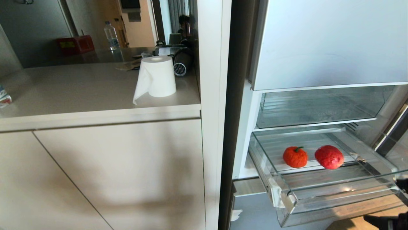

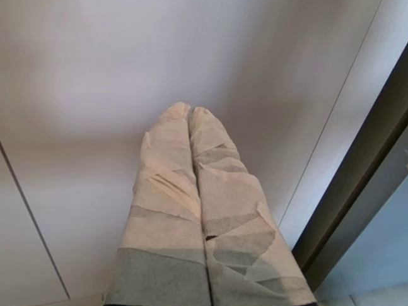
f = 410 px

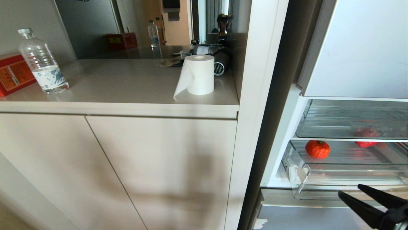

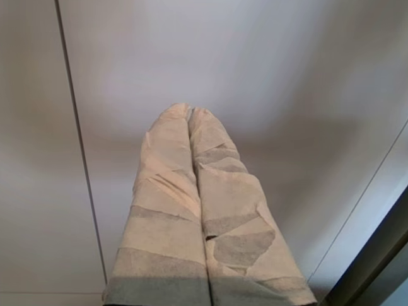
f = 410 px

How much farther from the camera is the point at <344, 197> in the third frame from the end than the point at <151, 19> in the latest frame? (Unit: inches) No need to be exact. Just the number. 15
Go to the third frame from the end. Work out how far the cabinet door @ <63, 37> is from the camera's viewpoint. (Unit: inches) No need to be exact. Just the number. 16
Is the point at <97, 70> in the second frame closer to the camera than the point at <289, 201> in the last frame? yes
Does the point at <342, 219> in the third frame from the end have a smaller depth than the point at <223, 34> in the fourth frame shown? no
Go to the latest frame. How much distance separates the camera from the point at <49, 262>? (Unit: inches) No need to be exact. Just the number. 33
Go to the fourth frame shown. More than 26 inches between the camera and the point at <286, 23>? no
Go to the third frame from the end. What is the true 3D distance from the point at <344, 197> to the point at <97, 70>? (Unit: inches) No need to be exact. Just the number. 22
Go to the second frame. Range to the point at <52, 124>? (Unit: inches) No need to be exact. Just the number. 19
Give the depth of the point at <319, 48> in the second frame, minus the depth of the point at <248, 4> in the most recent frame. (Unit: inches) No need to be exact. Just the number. 3
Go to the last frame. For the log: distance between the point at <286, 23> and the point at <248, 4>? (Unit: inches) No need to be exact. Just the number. 2
